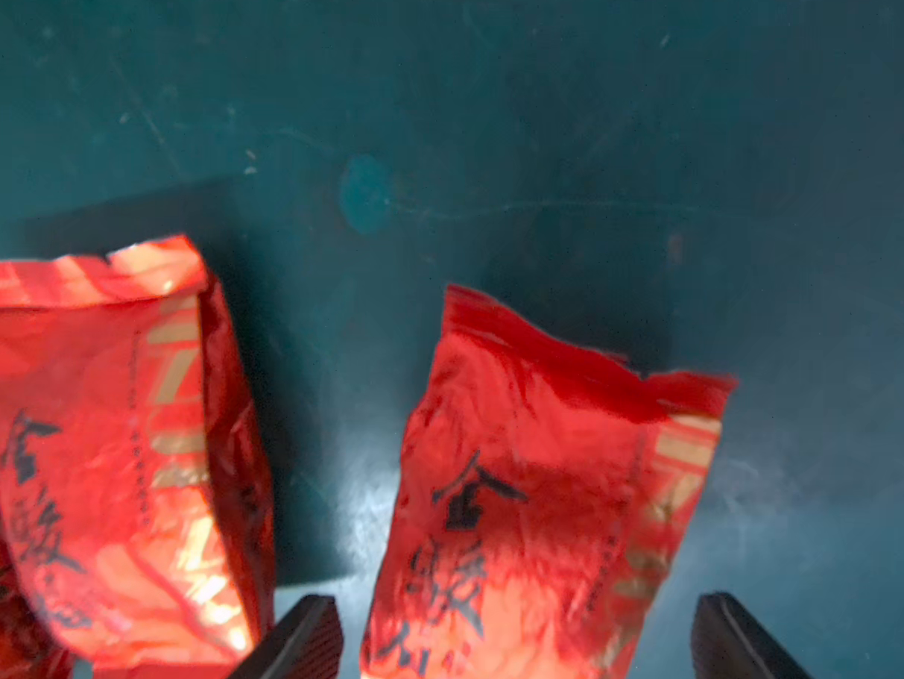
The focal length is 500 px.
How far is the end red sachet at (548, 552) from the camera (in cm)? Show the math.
Real span ≈ 4.7 cm
Opposite edges: (396, 500), (658, 591)
Span in the image = √((658 − 396)² + (591 − 500)²) = 277 px
Distance = focal length × real span / span in the image = 500 × 4.7 / 277 = 8.5 cm
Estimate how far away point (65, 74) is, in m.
0.108
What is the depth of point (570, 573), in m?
0.084
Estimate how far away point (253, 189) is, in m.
0.109
